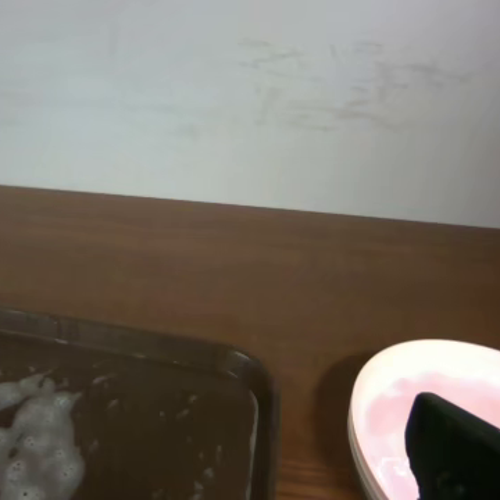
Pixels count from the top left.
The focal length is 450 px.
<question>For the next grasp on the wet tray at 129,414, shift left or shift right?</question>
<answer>left</answer>
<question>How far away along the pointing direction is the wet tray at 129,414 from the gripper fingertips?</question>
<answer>0.158 metres</answer>
